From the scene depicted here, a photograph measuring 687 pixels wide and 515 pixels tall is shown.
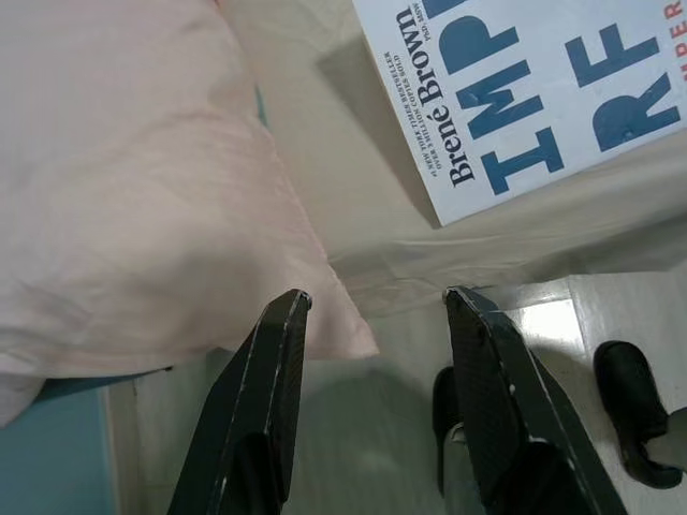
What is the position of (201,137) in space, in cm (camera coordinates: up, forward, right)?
(6.4, 23.1, -7.9)

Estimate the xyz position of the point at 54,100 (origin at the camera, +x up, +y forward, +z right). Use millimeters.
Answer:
(76, 208, -143)

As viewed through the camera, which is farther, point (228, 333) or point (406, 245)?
point (406, 245)

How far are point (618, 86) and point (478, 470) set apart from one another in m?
0.236

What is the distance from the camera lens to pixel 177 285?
0.218 meters

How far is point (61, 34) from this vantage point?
21.6 cm

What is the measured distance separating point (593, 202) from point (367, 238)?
0.462ft

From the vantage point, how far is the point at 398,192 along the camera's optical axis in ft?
0.932

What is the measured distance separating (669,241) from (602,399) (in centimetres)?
43.6

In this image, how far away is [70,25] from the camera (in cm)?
21.8

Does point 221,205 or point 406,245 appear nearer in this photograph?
point 221,205

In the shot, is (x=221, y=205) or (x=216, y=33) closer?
(x=221, y=205)

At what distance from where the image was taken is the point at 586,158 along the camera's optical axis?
248mm

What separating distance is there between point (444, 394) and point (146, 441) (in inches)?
21.00

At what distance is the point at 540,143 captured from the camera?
0.249 metres

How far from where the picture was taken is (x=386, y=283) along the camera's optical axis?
13.45 inches

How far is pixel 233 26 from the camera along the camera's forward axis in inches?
12.74

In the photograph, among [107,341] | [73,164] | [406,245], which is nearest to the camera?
[73,164]

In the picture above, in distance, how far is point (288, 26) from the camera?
12.55 inches

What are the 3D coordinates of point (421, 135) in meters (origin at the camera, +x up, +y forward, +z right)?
(0.072, 0.257, 0.044)

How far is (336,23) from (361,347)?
235 millimetres

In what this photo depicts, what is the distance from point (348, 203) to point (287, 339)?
0.702 feet

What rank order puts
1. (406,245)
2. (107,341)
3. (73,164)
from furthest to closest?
(406,245), (107,341), (73,164)
